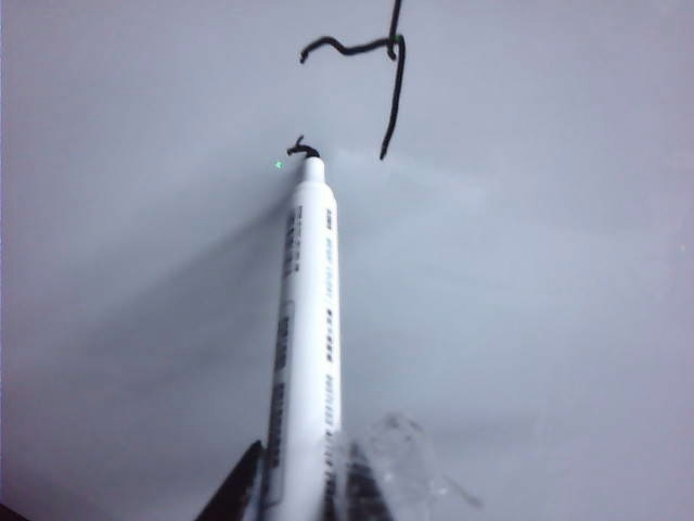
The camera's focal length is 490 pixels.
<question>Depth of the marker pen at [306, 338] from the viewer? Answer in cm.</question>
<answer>10.6 centimeters from the camera.</answer>
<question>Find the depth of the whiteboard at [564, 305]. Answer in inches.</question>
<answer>6.0 inches, roughly.</answer>
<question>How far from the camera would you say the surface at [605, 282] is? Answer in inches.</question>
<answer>Around 5.7 inches.</answer>
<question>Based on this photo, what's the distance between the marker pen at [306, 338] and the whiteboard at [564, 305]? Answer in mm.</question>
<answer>Approximately 87 millimeters.</answer>
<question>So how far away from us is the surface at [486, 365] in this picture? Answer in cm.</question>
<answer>Approximately 17.2 centimeters.</answer>
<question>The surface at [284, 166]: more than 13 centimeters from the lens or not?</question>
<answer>yes</answer>
